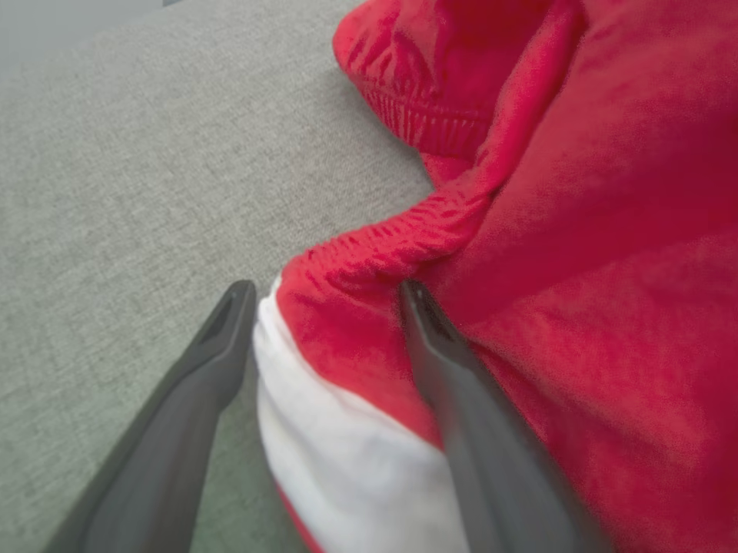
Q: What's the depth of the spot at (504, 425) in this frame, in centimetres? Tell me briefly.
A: In this image, the depth of the spot at (504, 425) is roughly 6.6 centimetres.
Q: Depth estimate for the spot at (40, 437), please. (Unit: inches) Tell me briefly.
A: The distance from the camera to the spot at (40, 437) is 3.4 inches.
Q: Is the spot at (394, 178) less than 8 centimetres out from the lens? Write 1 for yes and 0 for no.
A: 0
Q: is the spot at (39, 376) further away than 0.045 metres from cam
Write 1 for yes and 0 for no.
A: 1
